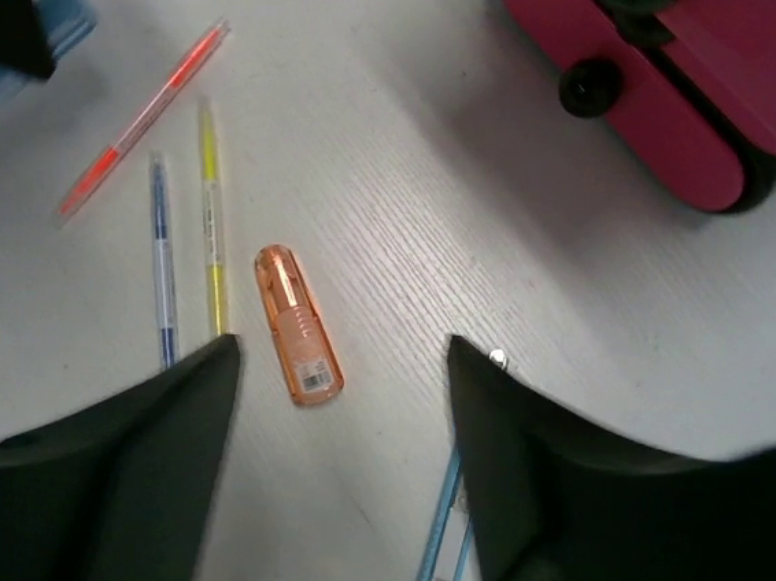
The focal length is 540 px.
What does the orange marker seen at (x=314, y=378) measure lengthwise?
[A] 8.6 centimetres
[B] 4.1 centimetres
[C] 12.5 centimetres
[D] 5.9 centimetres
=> A
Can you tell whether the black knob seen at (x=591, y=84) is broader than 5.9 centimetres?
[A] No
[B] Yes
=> A
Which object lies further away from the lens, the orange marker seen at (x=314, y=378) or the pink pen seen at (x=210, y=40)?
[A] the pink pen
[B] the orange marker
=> A
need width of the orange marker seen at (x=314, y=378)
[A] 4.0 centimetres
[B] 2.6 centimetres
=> B
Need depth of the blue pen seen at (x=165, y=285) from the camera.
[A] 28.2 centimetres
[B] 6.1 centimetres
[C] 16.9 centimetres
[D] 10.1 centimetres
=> A
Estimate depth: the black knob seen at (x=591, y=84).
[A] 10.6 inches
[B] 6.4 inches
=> A
